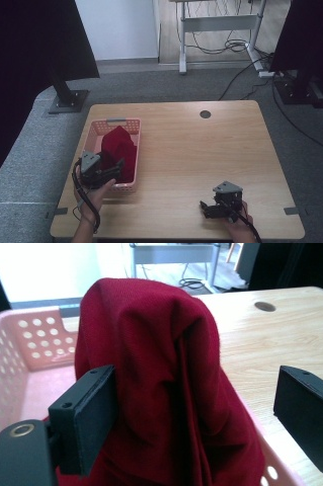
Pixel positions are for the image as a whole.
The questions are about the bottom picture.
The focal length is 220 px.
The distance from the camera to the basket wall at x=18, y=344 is 0.295 m.
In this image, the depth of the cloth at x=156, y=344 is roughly 0.067 m.
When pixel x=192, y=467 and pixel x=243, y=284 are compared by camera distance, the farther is pixel x=243, y=284.
